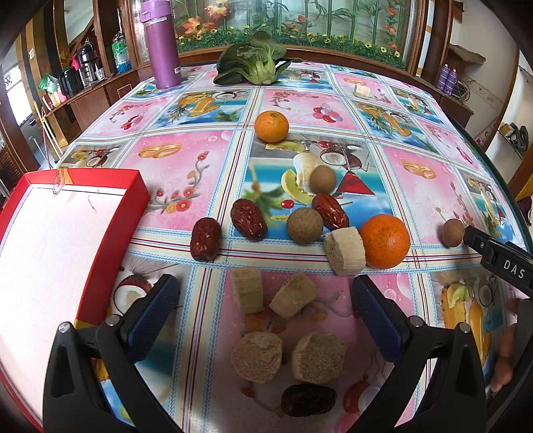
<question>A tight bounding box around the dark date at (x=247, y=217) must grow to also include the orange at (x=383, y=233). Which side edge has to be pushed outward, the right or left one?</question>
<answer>right</answer>
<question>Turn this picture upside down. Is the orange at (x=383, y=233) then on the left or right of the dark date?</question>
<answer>left</answer>
